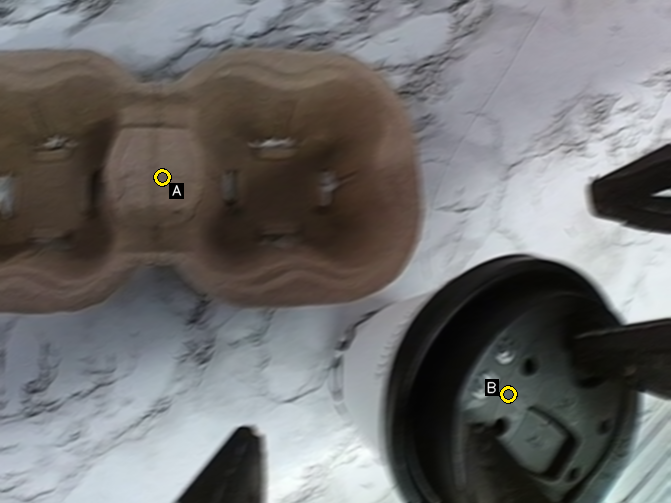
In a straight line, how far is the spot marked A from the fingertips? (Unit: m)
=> Roughly 0.120 m.
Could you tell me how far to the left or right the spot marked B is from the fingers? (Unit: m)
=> It comes to 0.036 m to the right.
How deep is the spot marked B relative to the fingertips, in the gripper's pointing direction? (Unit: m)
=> 0.016 m.
